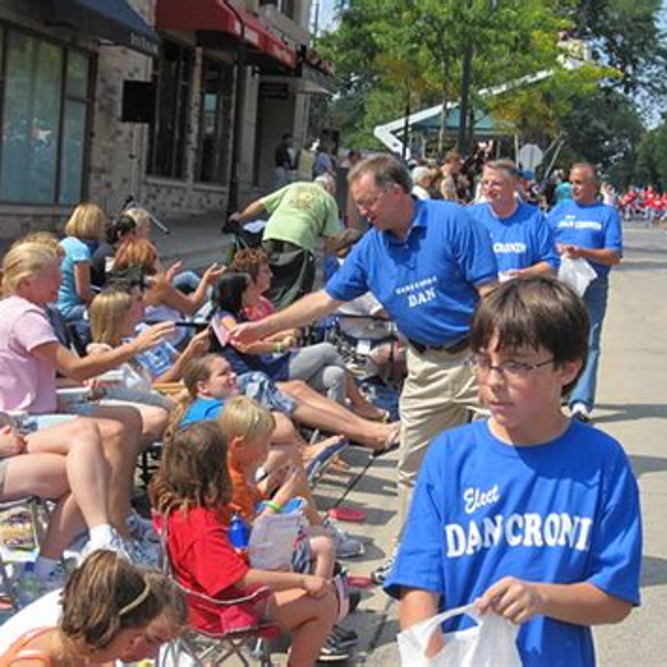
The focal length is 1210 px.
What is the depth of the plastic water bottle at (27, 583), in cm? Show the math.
Edges: (23, 563), (29, 602)
Real size: about 15.9 cm
Apparent size = sqrt((29 - 23)^2 + (602 - 563)^2) = 39 px
Depth = focal length * real size / apparent size = 1210 * 15.9 / 39 = 493.3 cm
